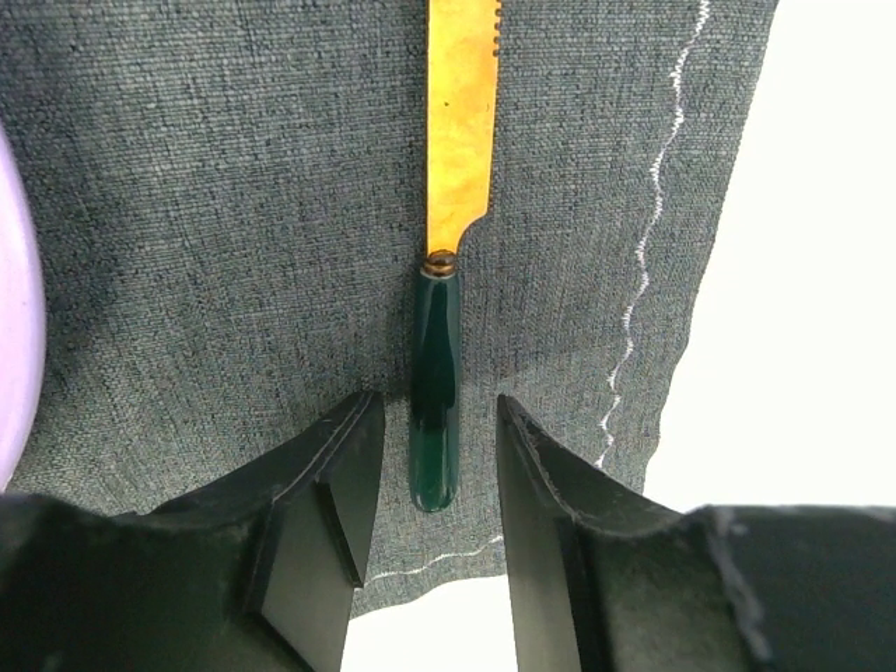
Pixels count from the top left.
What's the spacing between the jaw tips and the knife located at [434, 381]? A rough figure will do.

About 6 mm from the knife located at [434, 381].

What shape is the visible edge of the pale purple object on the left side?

Its visible edge is a smooth outward curve, like part of a circle.

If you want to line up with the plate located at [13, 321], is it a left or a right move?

Left.

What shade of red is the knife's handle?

It isn't red; it's dark green.

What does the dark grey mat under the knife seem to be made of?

Woven fabric

